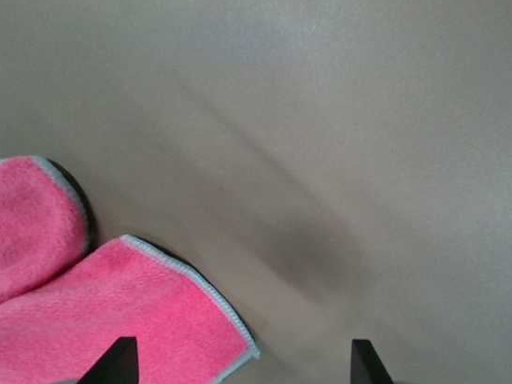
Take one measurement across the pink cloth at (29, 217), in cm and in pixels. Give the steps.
Physical span ≈ 8.0 cm
Edge pixels: (28, 291), (31, 157)
Span in the image = √((31 - 28)² + (291 - 157)²) = 134 px
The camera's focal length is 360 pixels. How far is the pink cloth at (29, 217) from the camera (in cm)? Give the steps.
Depth = focal length · physical span / span in the image = 360 · 8.0 / 134 = 21.5 cm
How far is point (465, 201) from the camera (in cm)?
17.4
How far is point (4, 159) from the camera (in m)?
0.21
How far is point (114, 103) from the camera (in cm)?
20.2
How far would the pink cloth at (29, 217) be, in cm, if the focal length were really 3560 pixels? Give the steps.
Depth = focal length · physical span / span in the image = 3560 · 8.0 / 134 = 212.5 cm
